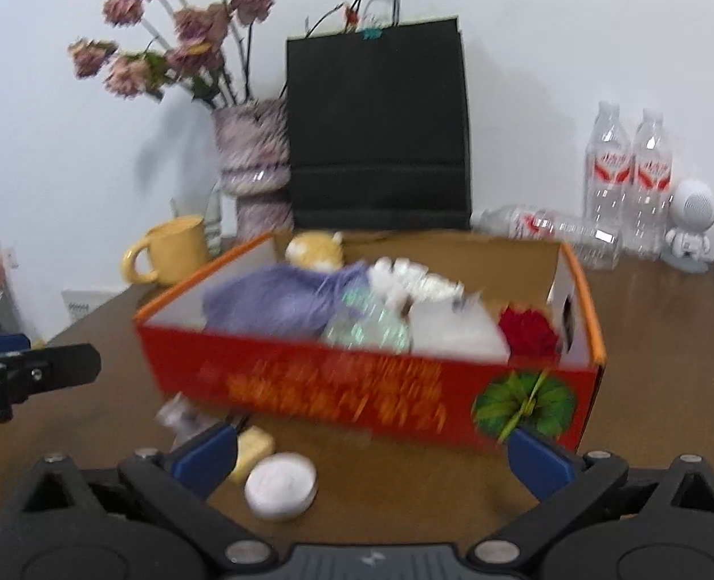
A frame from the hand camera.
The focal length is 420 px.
nearer the camera, the point at [416, 446] or the point at [145, 16] - the point at [416, 446]
nearer the camera, the point at [651, 147] or the point at [207, 176] - the point at [651, 147]
nearer the camera, the point at [456, 310] or the point at [28, 247] - the point at [456, 310]
